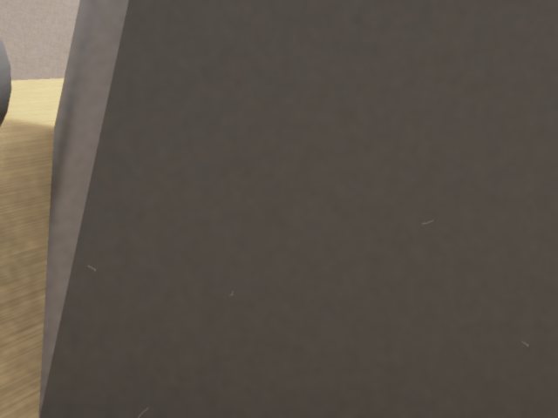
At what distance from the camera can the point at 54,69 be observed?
2681mm

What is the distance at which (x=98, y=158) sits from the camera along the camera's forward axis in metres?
0.207

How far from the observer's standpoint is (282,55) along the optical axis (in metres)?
0.208

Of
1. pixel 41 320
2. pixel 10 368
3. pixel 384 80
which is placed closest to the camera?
pixel 384 80

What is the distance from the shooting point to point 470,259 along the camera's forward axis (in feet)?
0.746

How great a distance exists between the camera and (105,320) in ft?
0.709

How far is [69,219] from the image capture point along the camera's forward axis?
25.0cm

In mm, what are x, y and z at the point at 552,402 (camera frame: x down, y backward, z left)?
(43, -241, -61)

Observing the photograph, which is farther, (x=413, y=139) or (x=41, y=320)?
(x=41, y=320)

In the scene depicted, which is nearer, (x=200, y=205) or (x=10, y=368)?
(x=200, y=205)

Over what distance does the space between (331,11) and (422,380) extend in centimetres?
8.2

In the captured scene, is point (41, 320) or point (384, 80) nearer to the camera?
point (384, 80)

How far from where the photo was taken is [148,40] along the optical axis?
0.664 feet

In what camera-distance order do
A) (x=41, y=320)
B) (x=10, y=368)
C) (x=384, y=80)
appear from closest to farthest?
(x=384, y=80)
(x=10, y=368)
(x=41, y=320)

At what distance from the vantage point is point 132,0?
0.656 feet

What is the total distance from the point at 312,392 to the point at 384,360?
0.017 meters

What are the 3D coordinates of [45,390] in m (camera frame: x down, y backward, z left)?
(0.037, -0.218, 0.047)

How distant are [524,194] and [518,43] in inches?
1.25

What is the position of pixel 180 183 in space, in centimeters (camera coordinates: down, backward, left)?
(-0.5, -21.1, 1.9)

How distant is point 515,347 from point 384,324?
0.031 metres

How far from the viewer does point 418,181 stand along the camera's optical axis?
0.220 meters

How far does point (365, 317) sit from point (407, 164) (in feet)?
0.110
